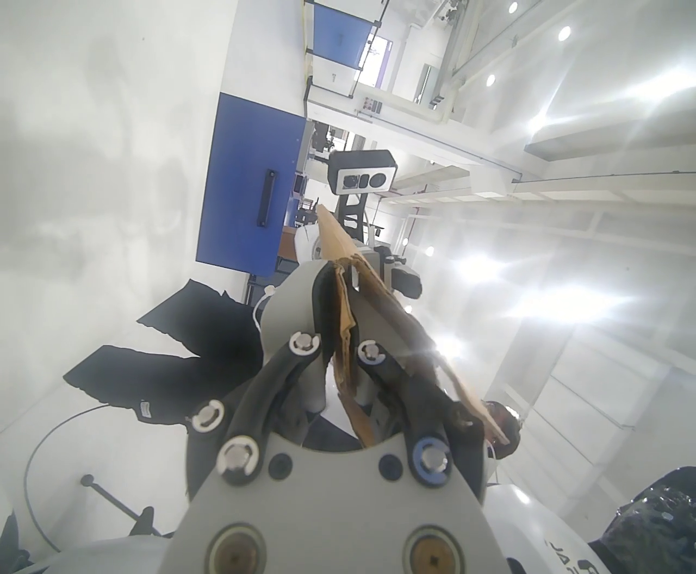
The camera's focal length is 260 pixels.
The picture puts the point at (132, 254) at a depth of 0.32 m.
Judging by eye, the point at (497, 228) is 5.85 m from the camera.
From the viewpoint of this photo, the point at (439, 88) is 5.44 m away.
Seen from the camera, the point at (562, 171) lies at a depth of 4.85 m.
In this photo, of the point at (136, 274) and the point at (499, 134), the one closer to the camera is the point at (136, 274).
